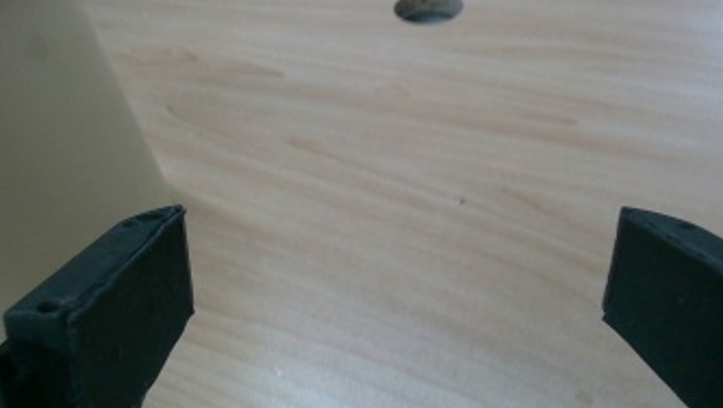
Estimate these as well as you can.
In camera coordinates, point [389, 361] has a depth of 7.0 in.
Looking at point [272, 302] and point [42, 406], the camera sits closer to point [42, 406].
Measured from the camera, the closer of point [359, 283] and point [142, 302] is point [142, 302].
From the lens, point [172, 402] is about 7.0 in away.
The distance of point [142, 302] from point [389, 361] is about 4.8 in.
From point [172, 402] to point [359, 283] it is 3.3 in.
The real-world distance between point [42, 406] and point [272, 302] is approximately 5.5 in.
